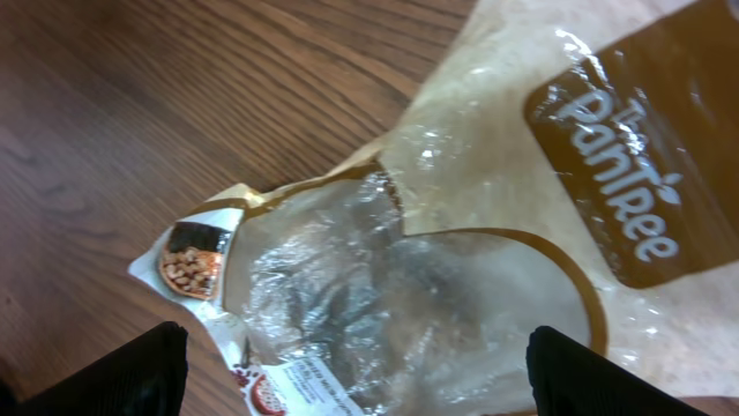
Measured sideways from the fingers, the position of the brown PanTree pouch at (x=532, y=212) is 51 mm right.
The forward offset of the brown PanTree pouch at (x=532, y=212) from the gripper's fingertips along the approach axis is 33 mm.
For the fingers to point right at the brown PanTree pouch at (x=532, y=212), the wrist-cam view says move up.
